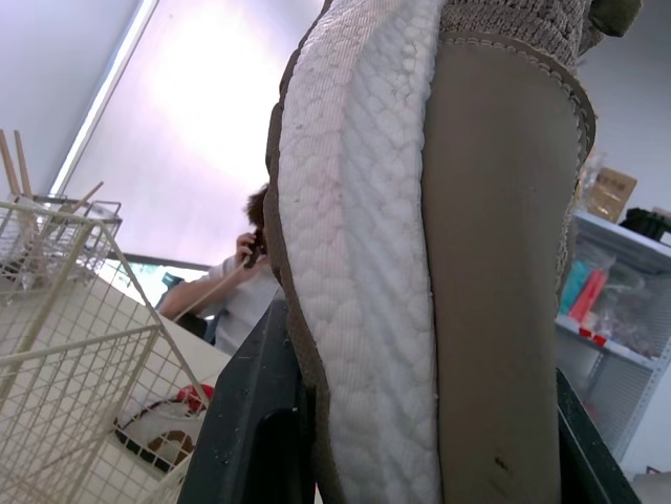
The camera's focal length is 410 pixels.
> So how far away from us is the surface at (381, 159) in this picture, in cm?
About 6.5 centimeters.
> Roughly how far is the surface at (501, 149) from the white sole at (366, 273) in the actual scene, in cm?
Best guess: 3.1 centimeters.
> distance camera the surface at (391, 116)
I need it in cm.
It's about 6.7 centimeters away.
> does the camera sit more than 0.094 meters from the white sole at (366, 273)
No
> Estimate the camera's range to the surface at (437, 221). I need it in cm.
The depth is 6.4 centimeters.
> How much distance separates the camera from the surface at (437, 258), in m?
0.063 meters.
